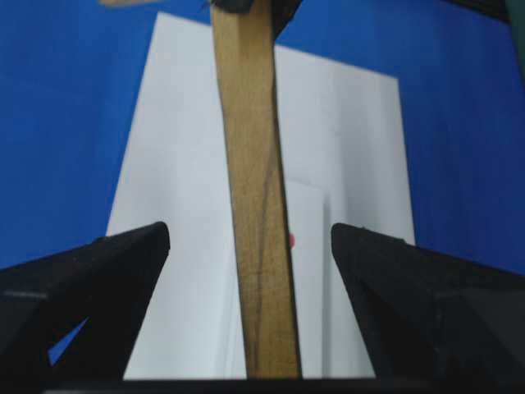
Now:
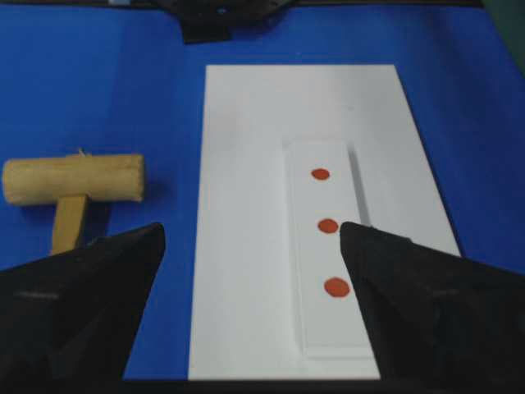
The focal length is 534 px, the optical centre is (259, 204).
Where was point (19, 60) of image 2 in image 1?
out of view
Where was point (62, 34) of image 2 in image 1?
out of view
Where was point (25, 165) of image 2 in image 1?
out of view
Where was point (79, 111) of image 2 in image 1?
out of view
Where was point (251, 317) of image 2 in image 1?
out of view
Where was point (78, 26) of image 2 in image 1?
out of view
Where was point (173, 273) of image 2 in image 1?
out of view
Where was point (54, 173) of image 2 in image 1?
out of view
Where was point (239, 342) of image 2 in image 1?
out of view
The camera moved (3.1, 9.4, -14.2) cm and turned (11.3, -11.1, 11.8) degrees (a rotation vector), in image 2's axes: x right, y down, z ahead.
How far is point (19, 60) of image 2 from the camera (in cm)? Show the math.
Same point in image 1: out of view, so can't triangulate
Depth ≈ 52.6 cm
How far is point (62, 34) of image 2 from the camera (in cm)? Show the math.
Same point in image 1: out of view, so can't triangulate
Depth ≈ 55.4 cm
